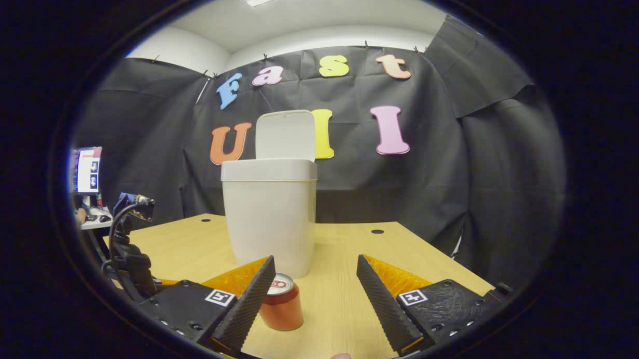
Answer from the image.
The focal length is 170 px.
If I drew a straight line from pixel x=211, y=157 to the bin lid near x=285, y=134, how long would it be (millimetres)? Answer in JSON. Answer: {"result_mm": 746}
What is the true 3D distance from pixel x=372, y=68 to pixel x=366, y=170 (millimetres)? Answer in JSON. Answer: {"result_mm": 743}
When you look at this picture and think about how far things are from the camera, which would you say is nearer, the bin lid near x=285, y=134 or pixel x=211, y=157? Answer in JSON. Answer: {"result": "bin lid near x=285, y=134"}
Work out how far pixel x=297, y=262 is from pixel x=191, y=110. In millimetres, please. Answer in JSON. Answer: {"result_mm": 1483}
